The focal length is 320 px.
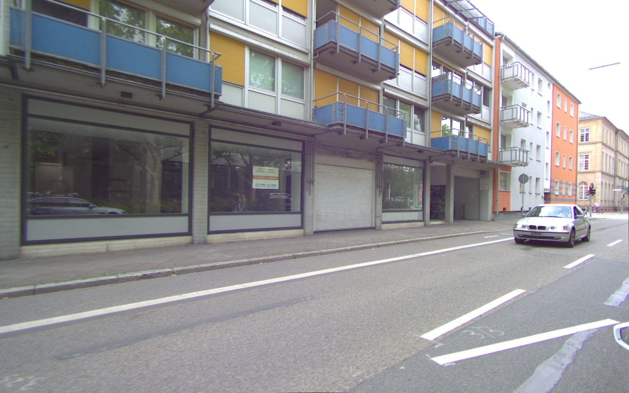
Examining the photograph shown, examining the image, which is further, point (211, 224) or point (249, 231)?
point (249, 231)

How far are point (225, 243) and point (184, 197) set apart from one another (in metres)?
1.75

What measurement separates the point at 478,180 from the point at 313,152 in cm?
1541

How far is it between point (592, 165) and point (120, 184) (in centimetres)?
6065

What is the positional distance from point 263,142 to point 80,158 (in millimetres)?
12588

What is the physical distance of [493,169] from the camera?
73.5ft

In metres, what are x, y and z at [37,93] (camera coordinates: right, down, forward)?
(-6.04, -2.20, 6.97)

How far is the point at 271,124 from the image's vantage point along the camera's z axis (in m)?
10.5

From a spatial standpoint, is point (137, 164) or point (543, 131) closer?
point (137, 164)

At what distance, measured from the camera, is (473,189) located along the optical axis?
900 inches

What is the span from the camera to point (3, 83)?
6.53 metres

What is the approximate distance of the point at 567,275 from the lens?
6325 millimetres

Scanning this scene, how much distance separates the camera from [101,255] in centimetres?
743

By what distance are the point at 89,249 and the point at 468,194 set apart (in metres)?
22.5

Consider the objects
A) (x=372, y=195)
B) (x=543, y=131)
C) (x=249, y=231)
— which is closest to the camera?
(x=249, y=231)

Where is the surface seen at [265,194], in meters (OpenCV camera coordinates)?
(-2.27, -0.21, 14.14)

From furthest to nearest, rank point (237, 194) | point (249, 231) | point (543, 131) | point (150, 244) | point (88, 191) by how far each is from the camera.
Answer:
point (543, 131), point (88, 191), point (237, 194), point (249, 231), point (150, 244)

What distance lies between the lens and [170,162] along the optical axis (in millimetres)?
20722

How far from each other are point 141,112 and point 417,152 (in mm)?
12664

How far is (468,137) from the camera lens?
1709 centimetres

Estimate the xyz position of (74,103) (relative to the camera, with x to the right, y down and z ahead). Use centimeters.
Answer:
(-557, -211, 741)

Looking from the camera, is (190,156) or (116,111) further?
(190,156)

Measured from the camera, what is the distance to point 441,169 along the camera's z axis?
62.2 feet
